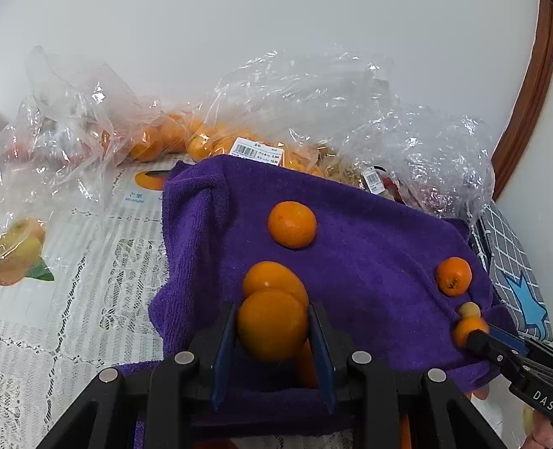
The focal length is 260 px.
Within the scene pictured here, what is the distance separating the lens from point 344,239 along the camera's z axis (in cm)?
24.7

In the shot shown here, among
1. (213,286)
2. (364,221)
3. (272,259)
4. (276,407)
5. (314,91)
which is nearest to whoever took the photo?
(276,407)

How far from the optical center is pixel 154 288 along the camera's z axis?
0.15 metres

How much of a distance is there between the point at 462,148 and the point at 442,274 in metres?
0.20

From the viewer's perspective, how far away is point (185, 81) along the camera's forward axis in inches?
12.04

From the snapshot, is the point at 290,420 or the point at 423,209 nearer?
the point at 290,420

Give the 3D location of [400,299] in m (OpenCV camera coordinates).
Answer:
(0.111, 0.065, 0.204)

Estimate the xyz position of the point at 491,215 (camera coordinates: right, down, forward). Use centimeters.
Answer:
(41.5, -2.7, 36.5)

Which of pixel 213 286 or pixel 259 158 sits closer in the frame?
pixel 213 286

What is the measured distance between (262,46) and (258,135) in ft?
0.47

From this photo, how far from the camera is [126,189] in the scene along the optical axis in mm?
211

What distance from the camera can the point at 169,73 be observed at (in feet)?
0.96

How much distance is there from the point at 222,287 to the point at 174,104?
11.00 inches

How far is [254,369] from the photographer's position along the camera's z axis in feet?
0.41

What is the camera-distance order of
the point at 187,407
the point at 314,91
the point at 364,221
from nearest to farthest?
1. the point at 187,407
2. the point at 364,221
3. the point at 314,91

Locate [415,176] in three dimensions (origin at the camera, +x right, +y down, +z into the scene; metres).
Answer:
(0.212, -0.077, 0.349)

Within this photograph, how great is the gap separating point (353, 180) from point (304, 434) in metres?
0.28

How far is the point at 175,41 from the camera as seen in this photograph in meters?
0.27

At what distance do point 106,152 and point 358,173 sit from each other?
285 millimetres

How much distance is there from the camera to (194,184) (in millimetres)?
175

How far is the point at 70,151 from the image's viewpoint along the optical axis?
0.559ft

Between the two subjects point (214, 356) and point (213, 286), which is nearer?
point (214, 356)

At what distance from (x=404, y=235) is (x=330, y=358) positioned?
258 mm
